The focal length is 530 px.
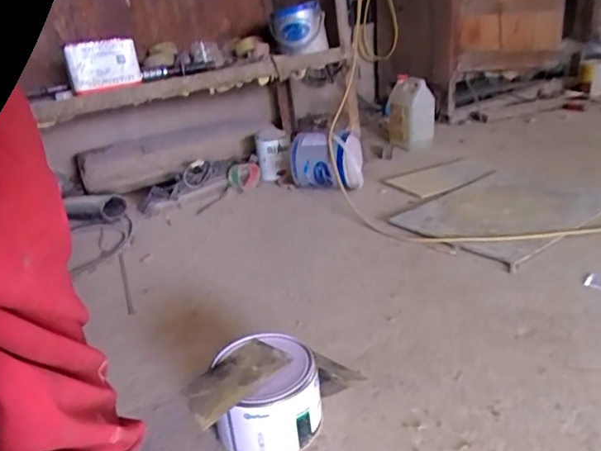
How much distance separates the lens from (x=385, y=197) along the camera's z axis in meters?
1.42

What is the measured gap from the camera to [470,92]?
7.328ft

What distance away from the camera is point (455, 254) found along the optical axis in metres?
1.05

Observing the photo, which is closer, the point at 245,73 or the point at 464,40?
the point at 245,73

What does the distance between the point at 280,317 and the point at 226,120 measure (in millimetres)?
1051

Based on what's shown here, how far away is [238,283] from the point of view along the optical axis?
1075 mm

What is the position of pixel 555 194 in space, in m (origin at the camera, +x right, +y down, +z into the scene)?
(0.590, -0.072, 1.225)

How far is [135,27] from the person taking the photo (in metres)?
1.69

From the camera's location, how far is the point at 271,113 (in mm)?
2034

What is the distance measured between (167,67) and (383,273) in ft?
3.32

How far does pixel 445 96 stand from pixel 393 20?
50.2 cm

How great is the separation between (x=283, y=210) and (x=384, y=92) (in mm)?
1145

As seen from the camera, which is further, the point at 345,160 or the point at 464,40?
the point at 464,40

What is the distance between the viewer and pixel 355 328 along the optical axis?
0.87m

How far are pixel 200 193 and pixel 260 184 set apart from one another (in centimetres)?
19.0

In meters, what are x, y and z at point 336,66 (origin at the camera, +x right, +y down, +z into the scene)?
(0.120, -0.528, 1.751)

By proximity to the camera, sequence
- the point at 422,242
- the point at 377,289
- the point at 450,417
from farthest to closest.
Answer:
1. the point at 422,242
2. the point at 377,289
3. the point at 450,417

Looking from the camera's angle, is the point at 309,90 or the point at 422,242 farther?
the point at 309,90

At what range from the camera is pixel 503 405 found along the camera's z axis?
666 millimetres

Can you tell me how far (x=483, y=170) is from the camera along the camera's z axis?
1489 mm

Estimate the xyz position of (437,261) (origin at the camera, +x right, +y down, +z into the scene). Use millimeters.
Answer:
(269, 70, 1034)

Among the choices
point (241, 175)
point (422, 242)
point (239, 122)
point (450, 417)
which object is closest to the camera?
point (450, 417)

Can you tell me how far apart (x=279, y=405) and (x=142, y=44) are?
141.2cm
